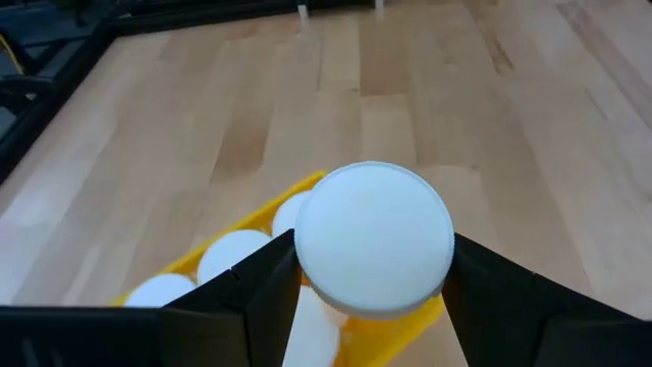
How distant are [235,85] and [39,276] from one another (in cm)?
26.2

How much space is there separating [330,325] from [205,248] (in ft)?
0.293

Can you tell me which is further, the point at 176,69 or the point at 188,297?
the point at 176,69

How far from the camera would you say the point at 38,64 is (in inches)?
97.82

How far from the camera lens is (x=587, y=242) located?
0.718 ft

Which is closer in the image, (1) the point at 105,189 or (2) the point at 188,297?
(2) the point at 188,297

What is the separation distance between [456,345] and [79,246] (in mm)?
303

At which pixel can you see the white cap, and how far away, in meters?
(374, 237), 0.087 meters

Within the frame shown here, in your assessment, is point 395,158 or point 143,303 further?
point 395,158

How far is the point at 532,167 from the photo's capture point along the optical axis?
26.1 cm

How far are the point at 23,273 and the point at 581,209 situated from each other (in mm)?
436

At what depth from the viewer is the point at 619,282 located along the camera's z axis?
202 millimetres

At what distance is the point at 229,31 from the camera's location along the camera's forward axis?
0.472 m

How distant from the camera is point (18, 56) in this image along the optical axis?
2437mm

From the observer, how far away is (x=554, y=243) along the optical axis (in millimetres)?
222

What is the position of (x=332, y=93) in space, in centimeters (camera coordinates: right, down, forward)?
(0.4, -10.1, 35.3)

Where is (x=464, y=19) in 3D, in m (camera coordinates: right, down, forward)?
(0.166, -0.207, 0.403)

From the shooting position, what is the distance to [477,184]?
0.259 meters
